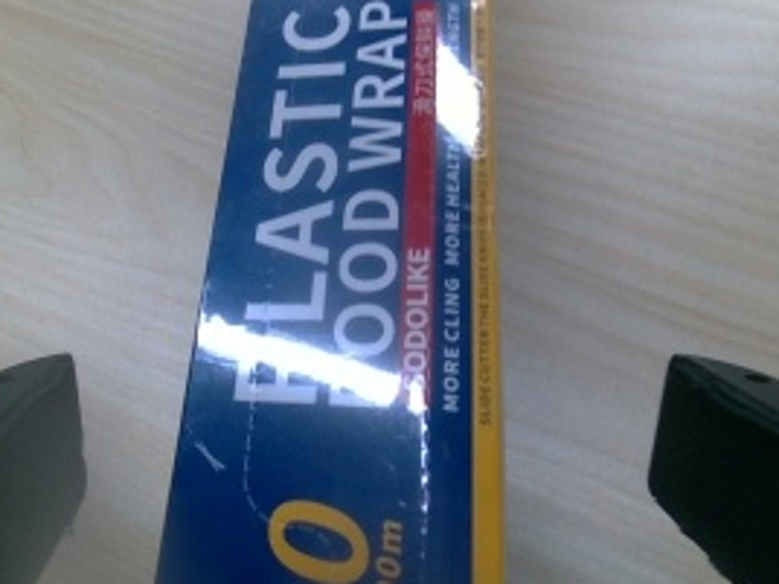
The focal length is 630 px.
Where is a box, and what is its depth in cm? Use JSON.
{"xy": [332, 562], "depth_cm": 9.0}
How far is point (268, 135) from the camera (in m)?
0.120
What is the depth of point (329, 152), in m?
0.117
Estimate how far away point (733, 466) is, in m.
0.079
